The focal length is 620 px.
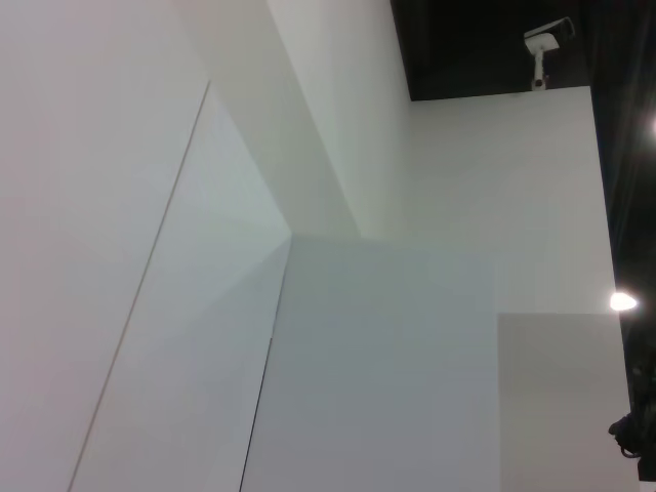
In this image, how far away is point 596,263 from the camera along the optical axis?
2.118 metres

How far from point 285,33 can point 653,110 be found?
2950 mm

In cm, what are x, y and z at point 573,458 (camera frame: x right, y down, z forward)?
(72.0, 60.1, 180.3)

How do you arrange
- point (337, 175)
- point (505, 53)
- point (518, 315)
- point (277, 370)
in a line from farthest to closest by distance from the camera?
1. point (505, 53)
2. point (518, 315)
3. point (337, 175)
4. point (277, 370)

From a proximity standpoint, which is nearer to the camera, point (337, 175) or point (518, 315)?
point (337, 175)

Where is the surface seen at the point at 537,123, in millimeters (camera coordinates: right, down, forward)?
(876, -509, 2550)

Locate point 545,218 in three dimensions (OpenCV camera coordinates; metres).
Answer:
(0.812, -0.109, 2.274)

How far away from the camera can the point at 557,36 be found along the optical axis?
8.214ft

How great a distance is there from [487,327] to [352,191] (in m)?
0.779

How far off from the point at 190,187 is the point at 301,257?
1.278 feet

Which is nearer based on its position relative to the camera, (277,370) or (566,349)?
(277,370)

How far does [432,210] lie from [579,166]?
0.568 meters

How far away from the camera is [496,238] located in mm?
2279

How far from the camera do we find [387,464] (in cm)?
95.5

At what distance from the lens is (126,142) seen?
2.338ft

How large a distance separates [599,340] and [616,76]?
1942 mm

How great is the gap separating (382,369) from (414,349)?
0.065 metres

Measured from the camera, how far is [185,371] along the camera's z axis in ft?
2.678

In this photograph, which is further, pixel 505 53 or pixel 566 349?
pixel 505 53

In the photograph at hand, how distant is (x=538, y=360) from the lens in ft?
6.511

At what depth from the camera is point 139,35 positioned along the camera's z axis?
0.748 metres

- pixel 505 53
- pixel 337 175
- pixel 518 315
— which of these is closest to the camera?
pixel 337 175

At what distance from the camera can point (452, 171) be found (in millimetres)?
2513
